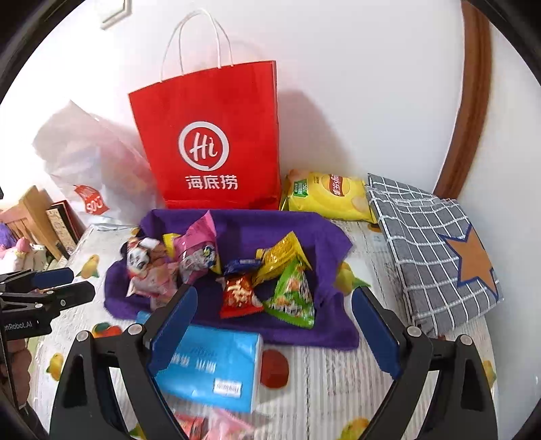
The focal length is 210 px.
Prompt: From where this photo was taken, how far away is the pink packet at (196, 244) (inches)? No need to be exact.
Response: 11

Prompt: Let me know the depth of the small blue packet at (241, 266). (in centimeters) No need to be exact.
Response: 28

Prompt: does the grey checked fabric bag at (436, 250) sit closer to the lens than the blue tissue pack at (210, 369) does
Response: nope

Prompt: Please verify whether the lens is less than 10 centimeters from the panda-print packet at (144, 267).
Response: nope

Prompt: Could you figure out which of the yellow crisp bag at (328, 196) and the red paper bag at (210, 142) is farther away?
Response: yellow crisp bag

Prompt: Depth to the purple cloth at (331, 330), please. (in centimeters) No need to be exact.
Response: 21

